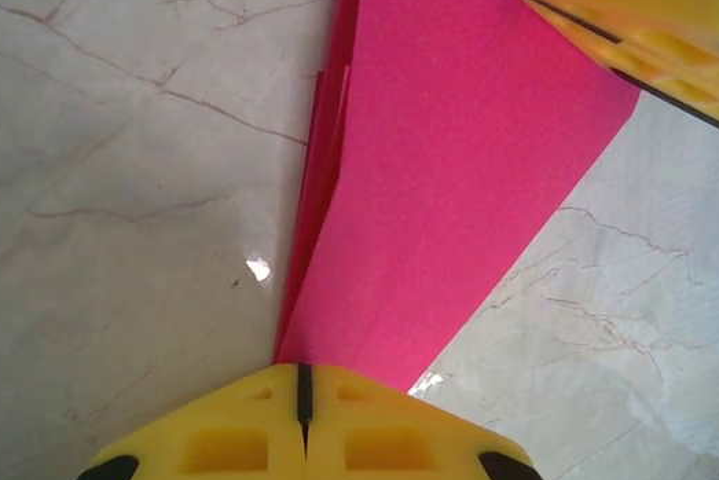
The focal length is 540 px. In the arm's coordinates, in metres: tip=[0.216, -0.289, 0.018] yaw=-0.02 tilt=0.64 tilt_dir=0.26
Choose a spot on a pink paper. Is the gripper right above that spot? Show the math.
Pink paper: pixel (479, 114)
Spot straight below the gripper: (296, 387)
Offset right in the picture: about 0.040 m
Offset up in the picture: about 0.045 m
Picture right, in the arm's axes = (cos(yaw), sin(yaw)) = (cos(-0.02), sin(-0.02)) = (1.000, -0.020)
Picture up, in the arm's axes = (-sin(yaw), cos(yaw)) = (0.020, 1.000)
Move = offset right * picture right + offset up * picture up = 0.040 * (1.000, -0.020) + 0.045 * (0.020, 1.000) = (0.041, 0.044) m
Target = tip + move = (0.216, -0.289) + (0.041, 0.044) = (0.257, -0.245) m
Distance to move = sqrt(0.041^2 + 0.044^2) = 0.060 m
Lined up (within 0.02 m)? 0.060 >= 0.02, so no
